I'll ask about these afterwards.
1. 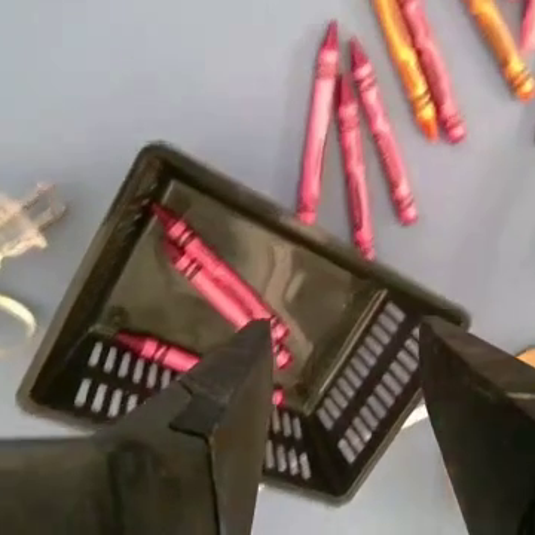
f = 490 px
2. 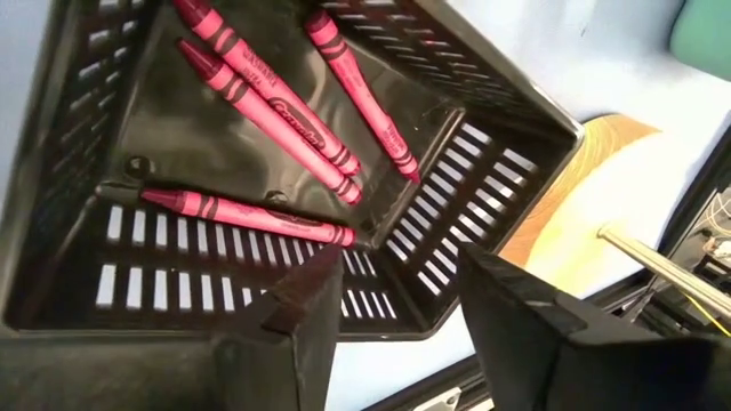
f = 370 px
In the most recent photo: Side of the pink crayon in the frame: left.
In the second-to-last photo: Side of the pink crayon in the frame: right.
